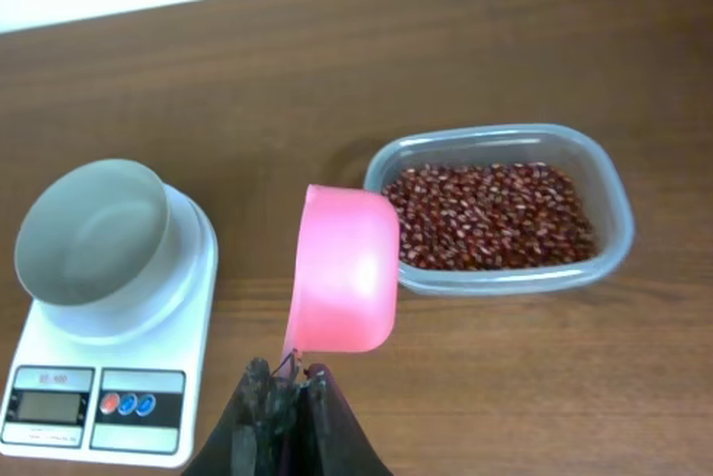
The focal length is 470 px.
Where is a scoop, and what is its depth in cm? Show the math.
Pixel: (340, 320)
Endpoints: (336, 350), (358, 190)
Size in pixels = √((358 - 336)² + (350 - 190)²) = 162 px
Actual size ≈ 3.8 cm
Depth = focal length × actual size / size in pixels = 470 × 3.8 / 162 = 11.0 cm
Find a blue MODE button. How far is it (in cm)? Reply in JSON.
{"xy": [146, 405], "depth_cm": 33.7}
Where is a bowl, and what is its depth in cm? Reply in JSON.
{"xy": [554, 145], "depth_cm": 33.0}
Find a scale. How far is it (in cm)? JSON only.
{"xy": [101, 396], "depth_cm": 34.6}
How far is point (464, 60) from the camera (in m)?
0.47
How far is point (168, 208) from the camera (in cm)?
33.6
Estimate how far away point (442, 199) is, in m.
0.34
